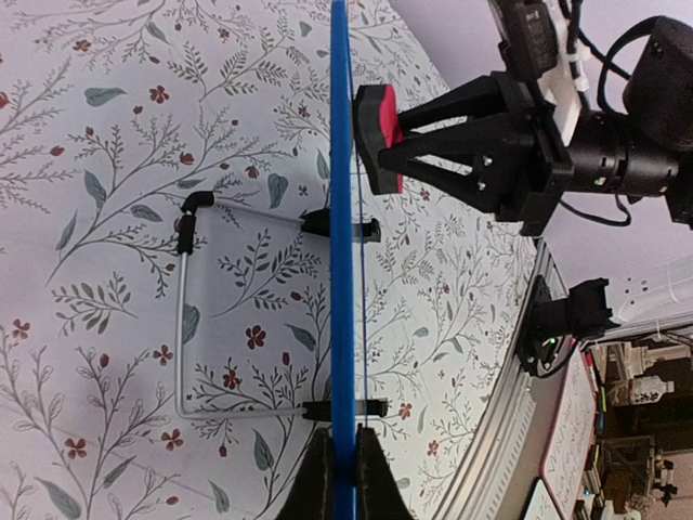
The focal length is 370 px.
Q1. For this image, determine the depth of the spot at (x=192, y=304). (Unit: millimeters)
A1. The spot at (x=192, y=304) sits about 229 mm away.

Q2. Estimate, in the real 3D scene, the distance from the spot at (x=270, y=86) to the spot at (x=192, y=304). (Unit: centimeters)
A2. Roughly 21.6 cm in a straight line.

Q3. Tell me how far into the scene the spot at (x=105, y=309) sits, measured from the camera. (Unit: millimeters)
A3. It's roughly 191 mm from the lens.

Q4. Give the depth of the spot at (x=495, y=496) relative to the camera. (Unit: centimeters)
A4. It's 39.1 cm away.

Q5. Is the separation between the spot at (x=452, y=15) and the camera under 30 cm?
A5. No

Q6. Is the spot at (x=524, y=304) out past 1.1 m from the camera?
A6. No

